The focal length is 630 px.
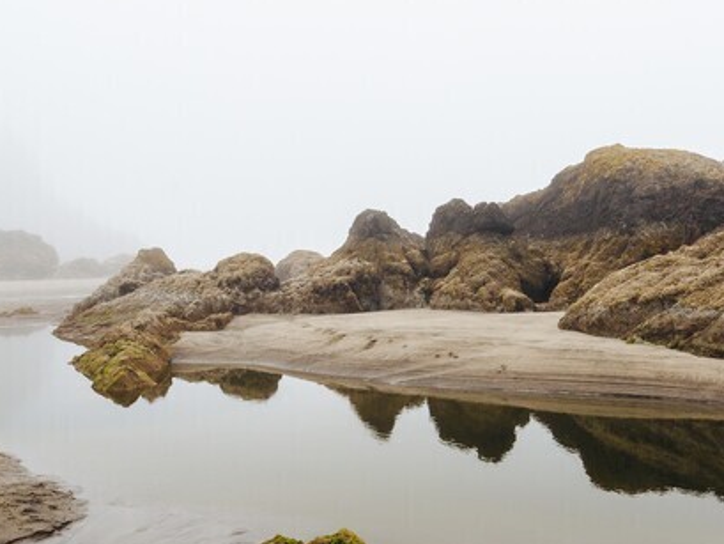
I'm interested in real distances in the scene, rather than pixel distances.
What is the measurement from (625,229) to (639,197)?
1.97 m

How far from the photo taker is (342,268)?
144 ft

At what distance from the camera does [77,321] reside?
4789 cm

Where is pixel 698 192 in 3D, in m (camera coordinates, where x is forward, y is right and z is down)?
(32.21, 18.23, -4.06)

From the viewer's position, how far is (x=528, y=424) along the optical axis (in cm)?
1838

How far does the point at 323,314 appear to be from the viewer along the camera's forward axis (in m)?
40.9

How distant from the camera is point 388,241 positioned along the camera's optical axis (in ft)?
152

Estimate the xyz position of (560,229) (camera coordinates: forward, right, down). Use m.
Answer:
(39.63, 13.12, -2.43)

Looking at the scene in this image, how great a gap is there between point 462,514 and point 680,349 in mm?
15563

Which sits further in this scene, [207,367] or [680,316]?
[207,367]

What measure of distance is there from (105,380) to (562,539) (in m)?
21.1

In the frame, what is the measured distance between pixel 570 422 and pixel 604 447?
2946 millimetres

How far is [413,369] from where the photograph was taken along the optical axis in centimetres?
2629

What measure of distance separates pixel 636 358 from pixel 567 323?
21.5 ft

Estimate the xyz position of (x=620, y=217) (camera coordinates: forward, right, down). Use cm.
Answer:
(3546, 1534, -295)

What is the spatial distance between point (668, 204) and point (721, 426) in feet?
62.6

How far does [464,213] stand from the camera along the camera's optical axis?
1819 inches

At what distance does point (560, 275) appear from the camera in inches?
1467

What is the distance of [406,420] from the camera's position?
1950 centimetres
